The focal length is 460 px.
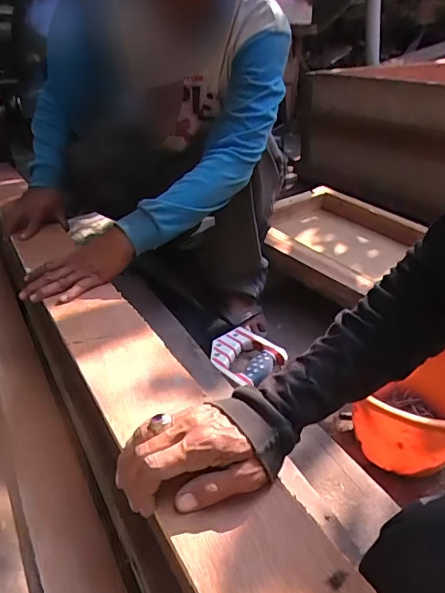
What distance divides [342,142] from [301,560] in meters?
1.499

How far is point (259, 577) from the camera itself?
1.048 feet

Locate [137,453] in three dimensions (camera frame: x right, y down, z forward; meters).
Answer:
(-0.070, 0.128, 0.378)

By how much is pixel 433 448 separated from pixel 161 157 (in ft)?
2.574

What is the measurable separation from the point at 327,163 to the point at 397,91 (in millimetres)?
321

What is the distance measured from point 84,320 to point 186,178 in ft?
0.933

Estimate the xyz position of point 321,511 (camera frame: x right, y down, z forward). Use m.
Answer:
(0.110, 0.239, 0.515)

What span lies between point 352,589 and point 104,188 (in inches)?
38.12

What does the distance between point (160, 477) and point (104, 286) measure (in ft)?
1.302

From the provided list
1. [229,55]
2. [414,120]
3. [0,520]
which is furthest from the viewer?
[414,120]

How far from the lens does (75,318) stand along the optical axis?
24.28 inches

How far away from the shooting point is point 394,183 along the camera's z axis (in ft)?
5.144

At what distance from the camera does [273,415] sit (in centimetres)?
39.2

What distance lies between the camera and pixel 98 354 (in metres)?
0.552

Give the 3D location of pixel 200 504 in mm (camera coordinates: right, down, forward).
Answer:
(-17, 163, 364)

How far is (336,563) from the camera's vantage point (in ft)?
1.070

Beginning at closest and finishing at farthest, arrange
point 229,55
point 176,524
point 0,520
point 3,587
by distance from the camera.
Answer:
point 176,524
point 3,587
point 0,520
point 229,55

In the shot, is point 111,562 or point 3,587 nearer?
point 3,587

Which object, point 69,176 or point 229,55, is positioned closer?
point 229,55

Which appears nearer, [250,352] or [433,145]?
[250,352]

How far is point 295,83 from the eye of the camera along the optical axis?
2.500 m

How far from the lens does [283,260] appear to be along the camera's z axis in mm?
1115

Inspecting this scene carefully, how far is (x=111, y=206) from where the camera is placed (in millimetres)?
1173
